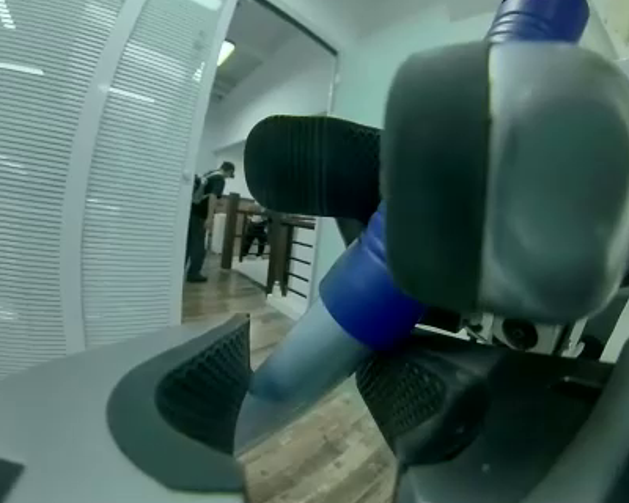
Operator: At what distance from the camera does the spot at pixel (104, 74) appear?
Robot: approx. 25 inches
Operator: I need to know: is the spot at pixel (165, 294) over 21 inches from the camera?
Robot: yes
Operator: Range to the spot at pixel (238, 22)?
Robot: approx. 92 inches
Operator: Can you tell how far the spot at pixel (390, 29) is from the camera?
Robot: approx. 47 inches
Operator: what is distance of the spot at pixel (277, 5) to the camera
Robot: approx. 42 inches
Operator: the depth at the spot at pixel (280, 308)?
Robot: approx. 111 inches
